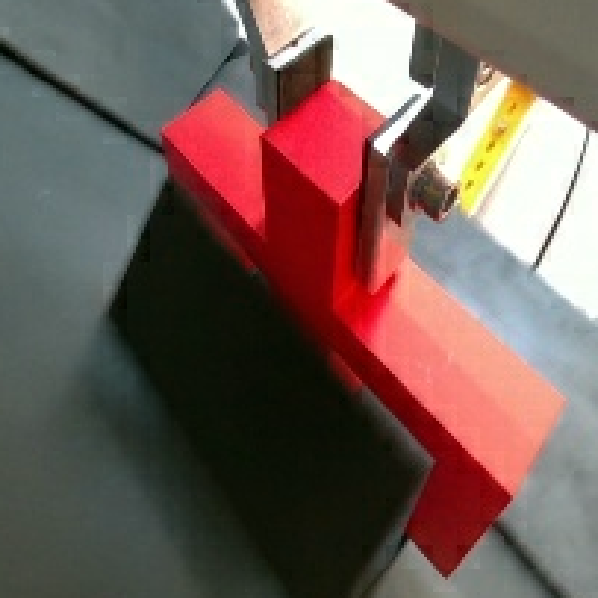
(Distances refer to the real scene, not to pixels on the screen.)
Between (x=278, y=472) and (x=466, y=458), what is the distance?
2.10 inches

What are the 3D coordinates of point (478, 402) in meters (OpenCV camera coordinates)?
(0.051, 0.022, 0.129)

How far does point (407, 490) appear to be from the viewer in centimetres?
11.8

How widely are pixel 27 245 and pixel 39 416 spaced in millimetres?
80

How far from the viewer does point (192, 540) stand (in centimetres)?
12.2

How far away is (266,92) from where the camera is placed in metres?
0.131

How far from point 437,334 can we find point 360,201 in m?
0.041

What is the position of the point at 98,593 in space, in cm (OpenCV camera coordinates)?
(-4.1, 4.5, 9.4)

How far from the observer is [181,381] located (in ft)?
0.516

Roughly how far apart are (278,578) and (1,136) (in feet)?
0.724

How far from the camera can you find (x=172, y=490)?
0.431 feet

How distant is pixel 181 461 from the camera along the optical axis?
14.4 cm

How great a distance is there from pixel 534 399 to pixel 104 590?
0.382 feet

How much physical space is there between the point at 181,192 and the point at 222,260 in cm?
2.8

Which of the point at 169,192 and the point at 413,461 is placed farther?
the point at 169,192

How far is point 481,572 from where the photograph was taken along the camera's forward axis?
240 millimetres

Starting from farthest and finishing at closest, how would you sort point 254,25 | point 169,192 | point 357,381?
point 169,192
point 357,381
point 254,25

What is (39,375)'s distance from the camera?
0.130m

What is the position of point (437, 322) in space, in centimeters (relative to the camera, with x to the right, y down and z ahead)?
(4.3, 0.6, 14.2)

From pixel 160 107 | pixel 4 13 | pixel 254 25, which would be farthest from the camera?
pixel 160 107

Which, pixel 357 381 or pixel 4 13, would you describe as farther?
pixel 4 13

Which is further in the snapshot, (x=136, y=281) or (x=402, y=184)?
(x=136, y=281)

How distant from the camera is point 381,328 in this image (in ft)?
0.457
